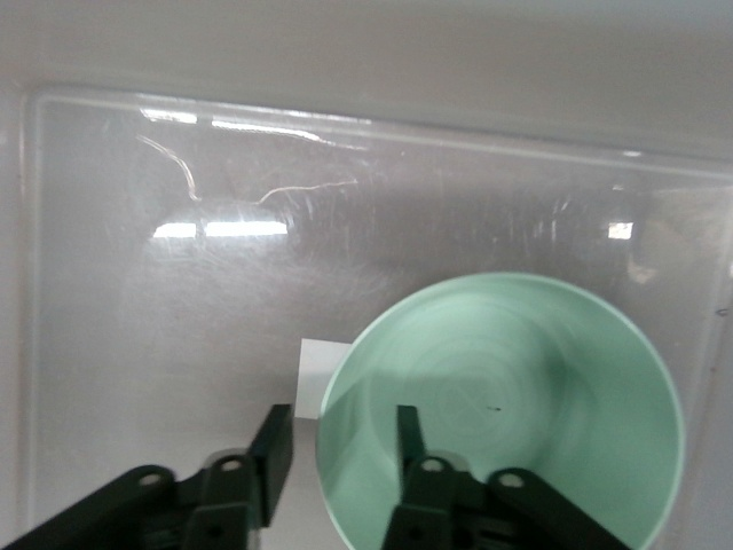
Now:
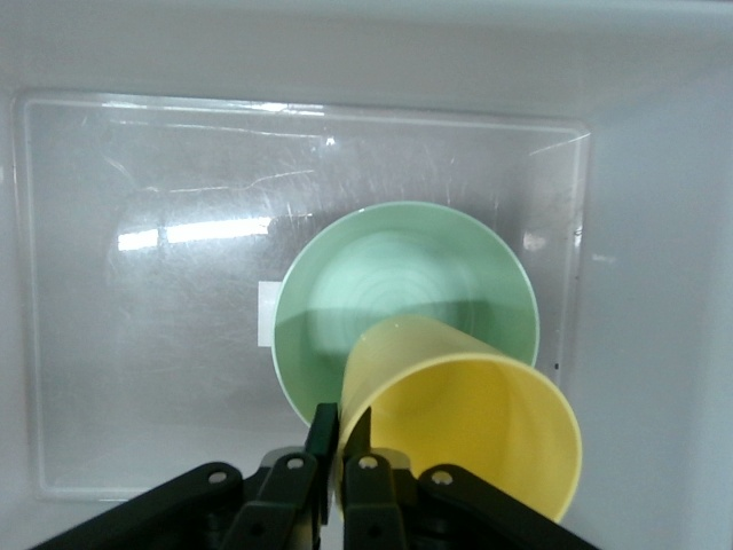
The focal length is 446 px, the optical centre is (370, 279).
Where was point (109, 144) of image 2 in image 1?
[134, 156]
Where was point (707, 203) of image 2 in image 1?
out of view
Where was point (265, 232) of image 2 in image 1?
[316, 274]
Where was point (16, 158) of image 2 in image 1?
[24, 167]
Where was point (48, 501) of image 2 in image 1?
out of view
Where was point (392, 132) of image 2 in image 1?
[489, 164]
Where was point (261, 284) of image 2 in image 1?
[305, 344]
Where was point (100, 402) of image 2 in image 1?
[102, 464]
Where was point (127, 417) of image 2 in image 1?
hidden
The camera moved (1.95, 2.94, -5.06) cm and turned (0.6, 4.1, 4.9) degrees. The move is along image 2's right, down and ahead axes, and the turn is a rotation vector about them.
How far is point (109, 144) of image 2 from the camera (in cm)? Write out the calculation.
In image 1: (134, 156)
Lens distortion: small
With the camera's turn undone = (134, 156) rotated by (-0.6, -4.1, -4.9) degrees = (82, 179)
Disparity in y = 179 - 144 = 35 px
Pixels from centre = 179 - 279 = -100 px
Depth = (focal length * move down - pixels from centre * move ahead) / disparity = (446 * 2.94 - (-100) * (-5.06)) / 35 = (1311.24 - 506) / 35 = 805.24 / 35 = 23.0 cm
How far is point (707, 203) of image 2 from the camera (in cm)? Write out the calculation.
In image 1: out of view, so can't triangulate
Depth by eye ~ 16.9 cm
